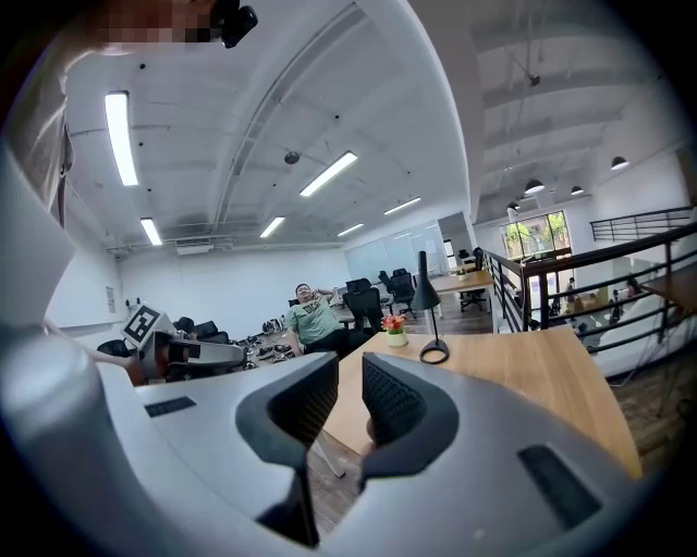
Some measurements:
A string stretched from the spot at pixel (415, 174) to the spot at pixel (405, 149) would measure 128 centimetres.
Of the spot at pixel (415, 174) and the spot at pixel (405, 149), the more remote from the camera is the spot at pixel (415, 174).
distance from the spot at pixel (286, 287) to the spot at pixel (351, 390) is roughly 522 centimetres
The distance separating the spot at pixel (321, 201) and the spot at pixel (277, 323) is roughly 403 centimetres.
